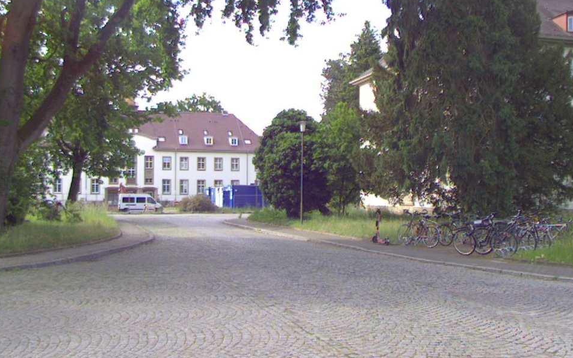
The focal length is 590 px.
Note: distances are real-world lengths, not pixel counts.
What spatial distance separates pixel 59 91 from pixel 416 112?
14.9 meters

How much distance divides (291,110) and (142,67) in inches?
486

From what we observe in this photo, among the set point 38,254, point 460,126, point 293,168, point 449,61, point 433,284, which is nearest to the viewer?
point 433,284

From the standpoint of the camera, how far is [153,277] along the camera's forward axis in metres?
10.9

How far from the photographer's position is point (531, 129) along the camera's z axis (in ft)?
92.4

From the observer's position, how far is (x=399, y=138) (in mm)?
26744

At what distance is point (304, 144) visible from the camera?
114 feet

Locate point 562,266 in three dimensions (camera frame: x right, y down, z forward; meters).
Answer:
(6.13, 1.87, 13.79)

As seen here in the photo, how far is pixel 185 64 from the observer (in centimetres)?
4558

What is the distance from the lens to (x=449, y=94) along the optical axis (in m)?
25.3

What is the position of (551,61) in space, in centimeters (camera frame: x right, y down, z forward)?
(1251, -536, 2928)

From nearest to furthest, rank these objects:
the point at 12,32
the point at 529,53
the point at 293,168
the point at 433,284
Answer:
the point at 433,284
the point at 12,32
the point at 529,53
the point at 293,168

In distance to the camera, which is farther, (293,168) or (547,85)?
(293,168)

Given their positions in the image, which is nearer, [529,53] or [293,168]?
[529,53]

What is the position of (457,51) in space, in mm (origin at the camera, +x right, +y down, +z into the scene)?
(7560, -5480, 27078)

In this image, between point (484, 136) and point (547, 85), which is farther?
point (547, 85)

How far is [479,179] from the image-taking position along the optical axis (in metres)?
25.3

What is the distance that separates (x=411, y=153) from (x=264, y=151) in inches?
459

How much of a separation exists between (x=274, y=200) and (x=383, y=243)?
1686cm

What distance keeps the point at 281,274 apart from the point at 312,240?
9.78 m

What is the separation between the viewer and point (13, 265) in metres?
13.2

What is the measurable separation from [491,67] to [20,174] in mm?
19144

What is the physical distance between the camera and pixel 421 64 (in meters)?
28.5
